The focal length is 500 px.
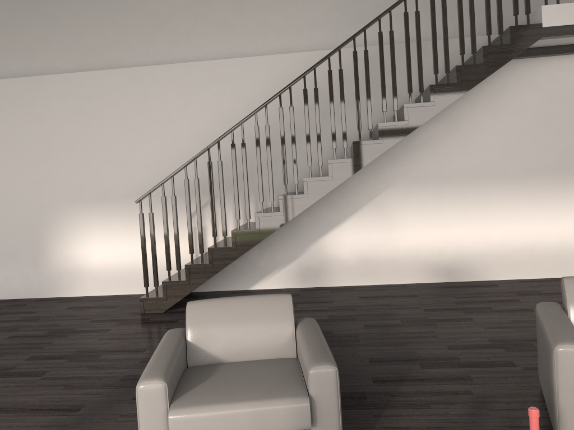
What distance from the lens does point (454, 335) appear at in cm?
421

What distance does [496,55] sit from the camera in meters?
5.09

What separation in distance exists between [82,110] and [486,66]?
501cm

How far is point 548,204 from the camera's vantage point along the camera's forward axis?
19.8 ft

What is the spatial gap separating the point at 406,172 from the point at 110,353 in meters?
3.93

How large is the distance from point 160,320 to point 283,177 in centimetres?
200

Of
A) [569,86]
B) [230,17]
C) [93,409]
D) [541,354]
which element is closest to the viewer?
[541,354]

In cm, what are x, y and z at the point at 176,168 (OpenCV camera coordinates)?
(-144, -36, 651)

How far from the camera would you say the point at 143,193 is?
6568 millimetres

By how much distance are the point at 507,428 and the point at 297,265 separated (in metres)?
3.89

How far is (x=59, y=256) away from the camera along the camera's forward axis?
22.1 ft

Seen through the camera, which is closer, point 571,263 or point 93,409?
point 93,409

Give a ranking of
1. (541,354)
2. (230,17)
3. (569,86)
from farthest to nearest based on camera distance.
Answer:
(230,17) → (569,86) → (541,354)

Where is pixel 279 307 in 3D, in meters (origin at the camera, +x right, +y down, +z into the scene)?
(-0.04, 0.67, 2.97)

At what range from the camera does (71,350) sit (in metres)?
4.46

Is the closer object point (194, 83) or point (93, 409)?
point (93, 409)

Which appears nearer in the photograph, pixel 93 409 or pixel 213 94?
pixel 93 409

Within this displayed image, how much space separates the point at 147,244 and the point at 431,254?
3.68m

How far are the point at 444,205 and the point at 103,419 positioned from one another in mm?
4560

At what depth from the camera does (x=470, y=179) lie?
241 inches

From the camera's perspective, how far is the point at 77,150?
6640 mm

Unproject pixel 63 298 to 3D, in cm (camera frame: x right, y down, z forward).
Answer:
(-300, 138, 668)

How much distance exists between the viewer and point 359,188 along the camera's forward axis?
247 inches
